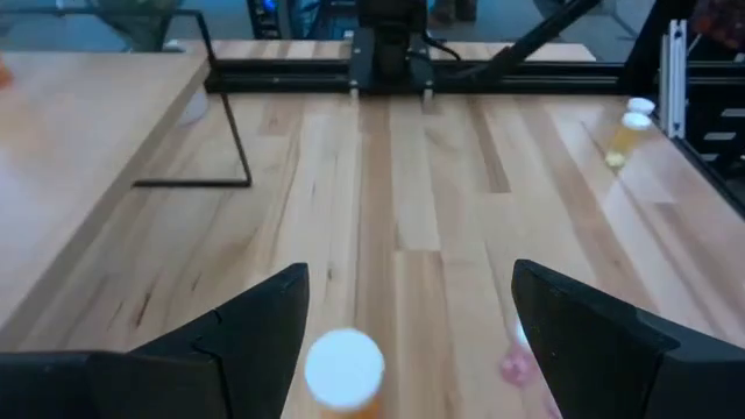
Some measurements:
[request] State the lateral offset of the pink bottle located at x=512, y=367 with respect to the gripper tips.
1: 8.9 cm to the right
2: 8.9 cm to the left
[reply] 1
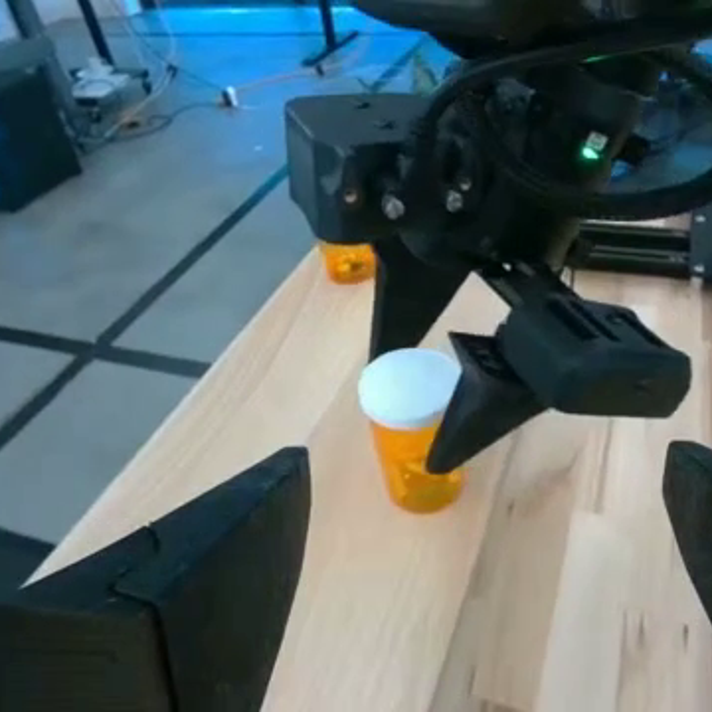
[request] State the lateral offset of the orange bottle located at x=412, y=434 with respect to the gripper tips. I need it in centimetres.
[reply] 1.7 cm to the left
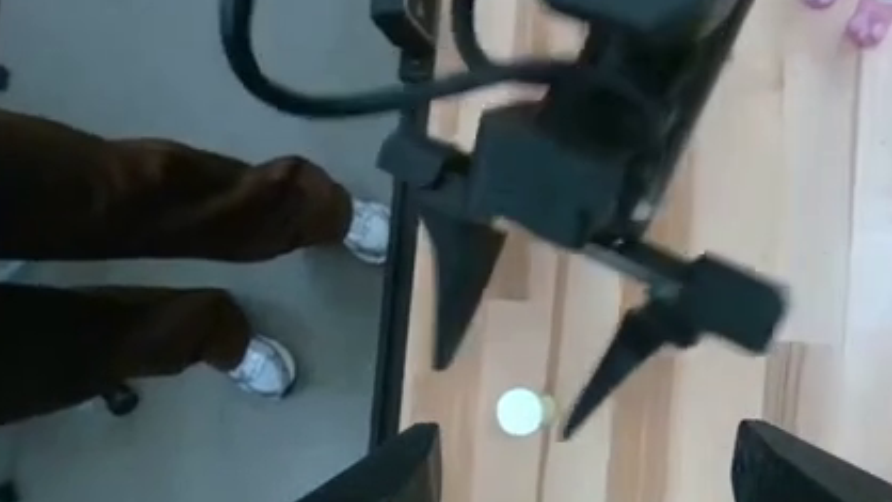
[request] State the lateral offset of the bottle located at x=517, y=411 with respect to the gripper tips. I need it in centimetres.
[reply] 1.5 cm to the left
